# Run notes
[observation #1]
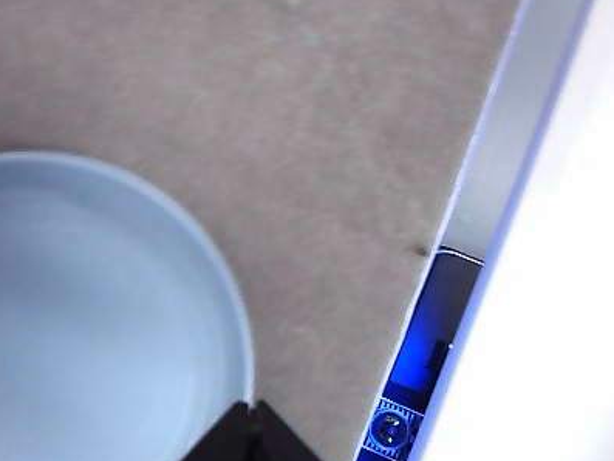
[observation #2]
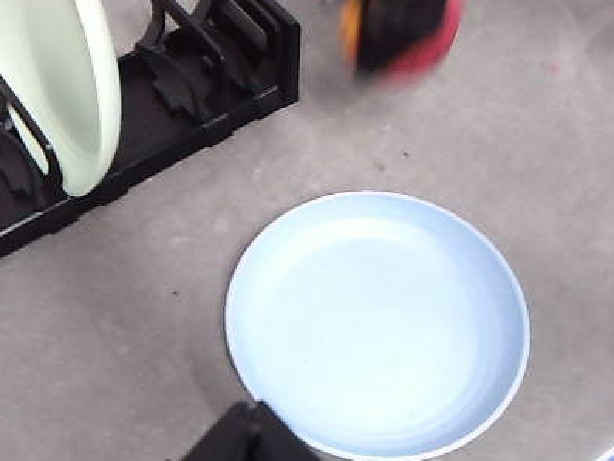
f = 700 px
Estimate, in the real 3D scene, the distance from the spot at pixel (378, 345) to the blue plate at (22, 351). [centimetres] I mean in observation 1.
Roughly 16.6 centimeters

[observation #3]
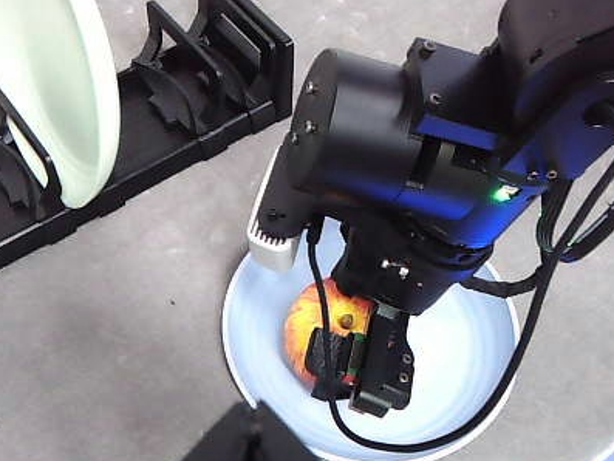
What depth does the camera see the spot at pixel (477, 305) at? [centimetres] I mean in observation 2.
Roughly 49.0 centimeters

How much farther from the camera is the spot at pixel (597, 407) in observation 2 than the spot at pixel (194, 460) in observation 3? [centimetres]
36.4 centimeters

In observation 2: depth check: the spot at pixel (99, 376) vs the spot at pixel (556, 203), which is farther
The spot at pixel (556, 203)

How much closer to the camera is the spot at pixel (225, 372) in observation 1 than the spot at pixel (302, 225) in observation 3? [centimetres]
6.6 centimeters

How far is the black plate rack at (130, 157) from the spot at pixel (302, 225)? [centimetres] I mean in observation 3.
Roughly 25.3 centimeters

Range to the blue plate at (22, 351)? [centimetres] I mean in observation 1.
Roughly 31.2 centimeters

